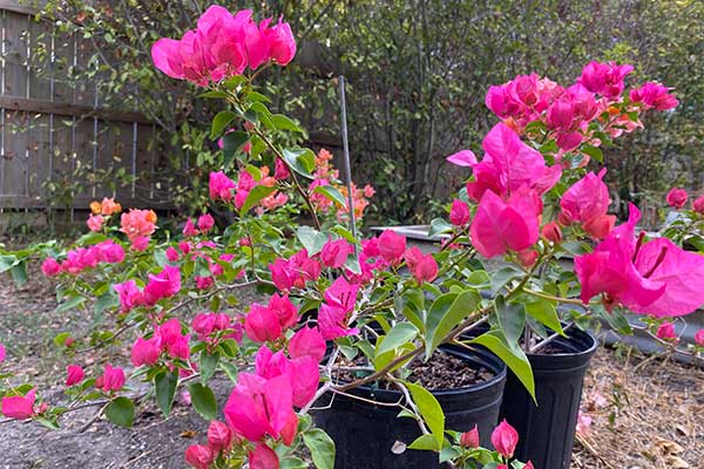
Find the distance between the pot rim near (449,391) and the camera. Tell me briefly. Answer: Somewhere near 112.2 centimetres.
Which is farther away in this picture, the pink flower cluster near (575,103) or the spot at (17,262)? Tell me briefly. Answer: the spot at (17,262)
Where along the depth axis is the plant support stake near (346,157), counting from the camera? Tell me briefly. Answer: Depth: 130.5 centimetres.
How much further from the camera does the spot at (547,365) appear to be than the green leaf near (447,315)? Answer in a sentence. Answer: The spot at (547,365) sits 64.2 centimetres further back.
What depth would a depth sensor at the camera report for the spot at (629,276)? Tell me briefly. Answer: About 66.4 centimetres from the camera.
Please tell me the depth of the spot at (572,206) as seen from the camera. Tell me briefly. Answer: About 71.4 centimetres from the camera.
